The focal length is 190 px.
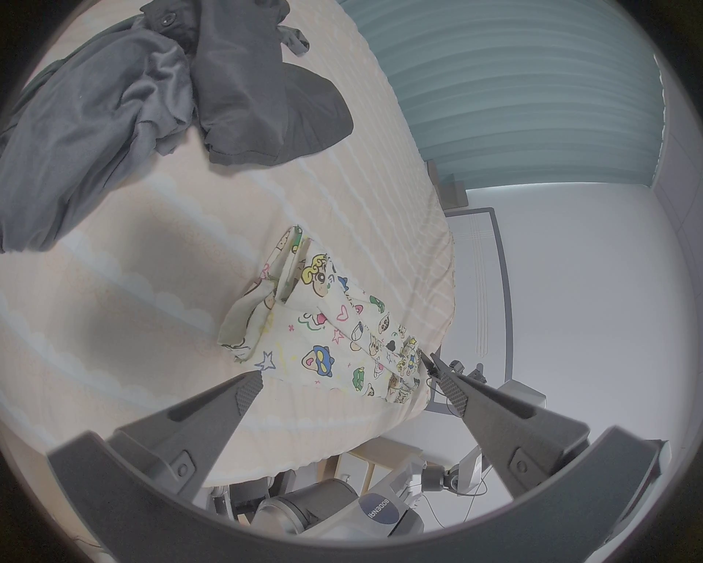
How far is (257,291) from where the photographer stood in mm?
161

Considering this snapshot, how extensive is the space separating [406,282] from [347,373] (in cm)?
37.7

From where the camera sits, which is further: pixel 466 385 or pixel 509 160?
pixel 509 160

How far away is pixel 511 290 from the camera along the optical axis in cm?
97.5

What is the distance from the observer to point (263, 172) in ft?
0.605

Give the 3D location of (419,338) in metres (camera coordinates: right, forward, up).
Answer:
(0.258, 0.681, -0.215)

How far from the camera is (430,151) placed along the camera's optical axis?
1.330 m

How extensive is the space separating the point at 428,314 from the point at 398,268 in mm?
357

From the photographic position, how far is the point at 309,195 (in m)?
0.245

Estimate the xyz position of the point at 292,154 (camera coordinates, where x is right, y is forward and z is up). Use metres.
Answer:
(-0.072, 0.202, 0.157)

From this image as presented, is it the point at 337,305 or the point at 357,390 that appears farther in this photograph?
the point at 357,390

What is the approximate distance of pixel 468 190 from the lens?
4.926ft

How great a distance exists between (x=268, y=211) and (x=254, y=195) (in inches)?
0.89

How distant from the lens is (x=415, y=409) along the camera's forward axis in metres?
0.691

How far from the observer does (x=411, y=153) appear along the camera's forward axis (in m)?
0.836

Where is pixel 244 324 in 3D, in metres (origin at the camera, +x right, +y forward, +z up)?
(-0.095, 0.153, -0.038)

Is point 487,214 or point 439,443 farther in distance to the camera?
point 487,214

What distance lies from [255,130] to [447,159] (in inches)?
70.63

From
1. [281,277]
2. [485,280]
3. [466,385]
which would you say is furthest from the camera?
[485,280]

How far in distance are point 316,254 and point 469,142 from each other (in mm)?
1707

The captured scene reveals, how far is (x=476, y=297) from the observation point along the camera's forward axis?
1.072 meters

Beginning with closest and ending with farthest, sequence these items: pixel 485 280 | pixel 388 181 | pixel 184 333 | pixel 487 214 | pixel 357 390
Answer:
pixel 184 333, pixel 357 390, pixel 388 181, pixel 485 280, pixel 487 214

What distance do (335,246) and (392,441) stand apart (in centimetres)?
125.5
